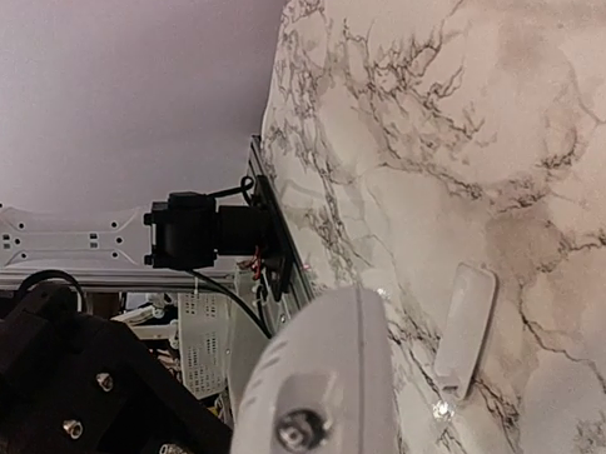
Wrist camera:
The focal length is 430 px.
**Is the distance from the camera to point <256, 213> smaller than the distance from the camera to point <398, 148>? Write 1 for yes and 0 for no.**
0

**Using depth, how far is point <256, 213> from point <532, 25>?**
Point <532, 25> lies at a distance from point <256, 213> of about 0.407m.

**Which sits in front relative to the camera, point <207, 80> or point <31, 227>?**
Between point <207, 80> and point <31, 227>, the one closer to the camera is point <31, 227>.

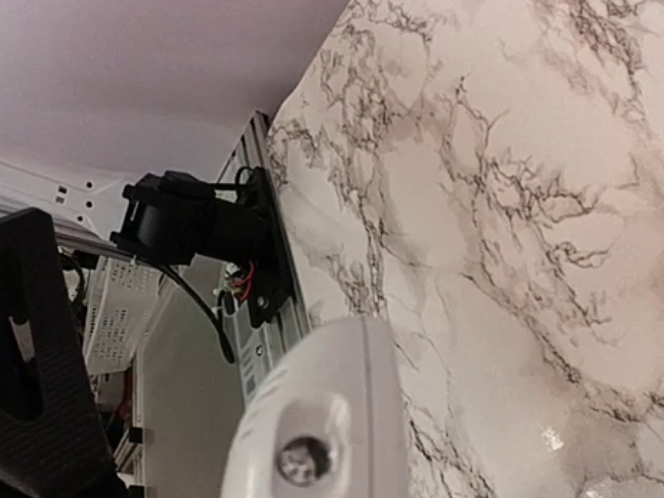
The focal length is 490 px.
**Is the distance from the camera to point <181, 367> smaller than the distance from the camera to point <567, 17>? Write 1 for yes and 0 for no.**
0

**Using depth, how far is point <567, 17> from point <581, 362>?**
Point <581, 362> lies at a distance from point <567, 17> of about 0.197m.

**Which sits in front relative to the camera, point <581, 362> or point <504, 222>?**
Between point <581, 362> and point <504, 222>, the one closer to the camera is point <581, 362>.

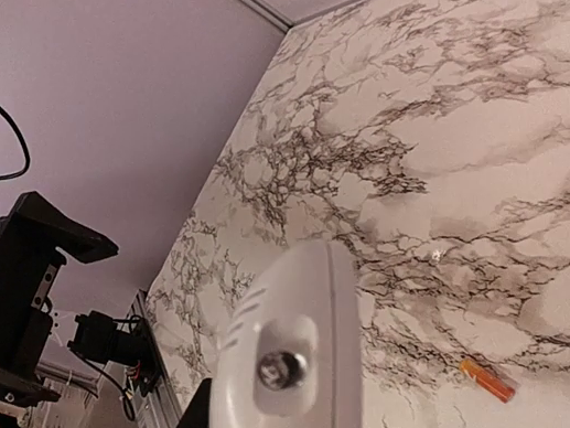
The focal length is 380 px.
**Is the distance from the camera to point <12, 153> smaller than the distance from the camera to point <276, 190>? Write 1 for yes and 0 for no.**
0

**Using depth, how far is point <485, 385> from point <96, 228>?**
Point <96, 228> lies at a distance from point <485, 385> of about 0.777m.

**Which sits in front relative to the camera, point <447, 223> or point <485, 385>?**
Between point <447, 223> and point <485, 385>, the one closer to the camera is point <485, 385>.

